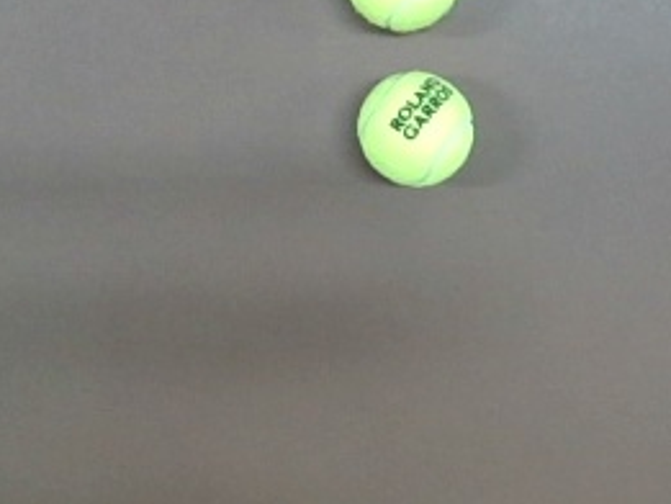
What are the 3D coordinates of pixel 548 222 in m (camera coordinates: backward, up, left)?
(-0.626, 0.019, -0.136)

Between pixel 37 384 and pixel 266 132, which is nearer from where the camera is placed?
pixel 266 132

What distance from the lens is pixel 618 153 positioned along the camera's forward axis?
61.1 cm

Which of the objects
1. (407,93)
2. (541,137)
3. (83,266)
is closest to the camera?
(407,93)

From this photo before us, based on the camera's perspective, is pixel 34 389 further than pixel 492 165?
Yes

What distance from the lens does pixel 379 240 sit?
64.4 centimetres

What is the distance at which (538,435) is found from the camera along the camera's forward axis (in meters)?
0.66

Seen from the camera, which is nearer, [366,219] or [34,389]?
[366,219]

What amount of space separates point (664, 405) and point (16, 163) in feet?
1.47

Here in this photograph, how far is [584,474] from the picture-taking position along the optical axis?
2.169 feet

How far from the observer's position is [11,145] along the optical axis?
661 mm

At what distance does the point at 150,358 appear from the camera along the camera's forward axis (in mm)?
682

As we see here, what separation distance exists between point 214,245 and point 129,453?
15.7cm

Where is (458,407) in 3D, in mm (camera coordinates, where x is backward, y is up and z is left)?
(-662, -102, -82)

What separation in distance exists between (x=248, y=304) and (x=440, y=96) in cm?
19.6

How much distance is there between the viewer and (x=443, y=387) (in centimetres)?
66.0

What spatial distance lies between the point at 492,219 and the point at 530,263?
0.04 metres

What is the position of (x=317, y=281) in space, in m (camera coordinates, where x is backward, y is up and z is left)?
(-0.655, -0.019, 0.010)

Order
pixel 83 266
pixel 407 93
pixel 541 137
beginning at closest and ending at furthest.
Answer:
pixel 407 93 < pixel 541 137 < pixel 83 266

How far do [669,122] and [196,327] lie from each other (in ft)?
1.09

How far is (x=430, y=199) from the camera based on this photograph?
24.92 inches

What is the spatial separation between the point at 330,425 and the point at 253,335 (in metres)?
0.08

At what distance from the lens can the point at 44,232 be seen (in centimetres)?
67.1
